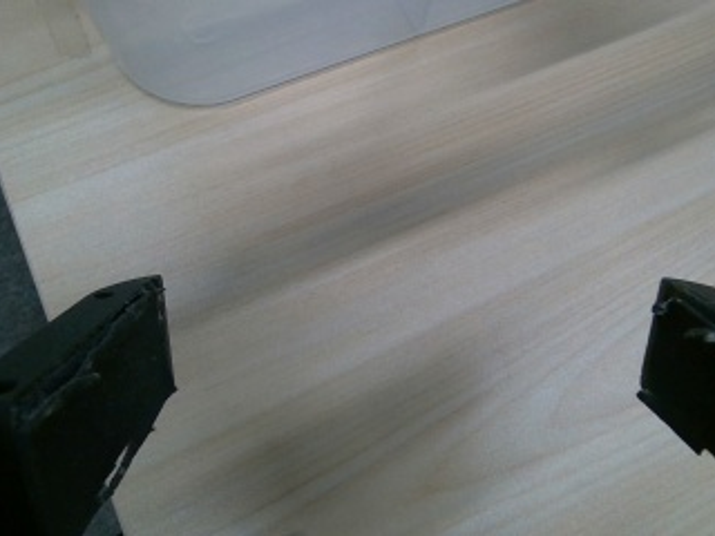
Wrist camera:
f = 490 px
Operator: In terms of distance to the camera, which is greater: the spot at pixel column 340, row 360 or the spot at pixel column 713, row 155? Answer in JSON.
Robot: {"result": "spot at pixel column 713, row 155"}
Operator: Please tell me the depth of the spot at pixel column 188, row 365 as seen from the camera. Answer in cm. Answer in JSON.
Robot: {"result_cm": 13.1}
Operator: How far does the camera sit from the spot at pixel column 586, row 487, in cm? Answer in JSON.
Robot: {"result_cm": 13.3}
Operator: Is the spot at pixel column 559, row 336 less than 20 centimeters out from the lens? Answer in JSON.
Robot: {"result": true}
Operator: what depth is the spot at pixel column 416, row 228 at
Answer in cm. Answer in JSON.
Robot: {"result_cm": 14.7}
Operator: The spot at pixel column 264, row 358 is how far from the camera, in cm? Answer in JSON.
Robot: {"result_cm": 13.4}
